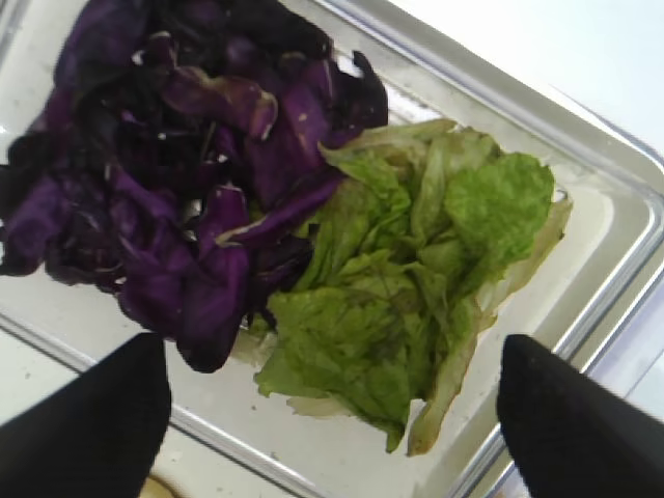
How far from the tips of my gripper is the lettuce at (405, 280) (cm)? A rough figure will do. Number only. 5
gripper-frame offset to the cabbage at (177, 176) (cm)? A rough figure will do. Number only. Use signs: + is left and up and forward. (5, 3, 6)
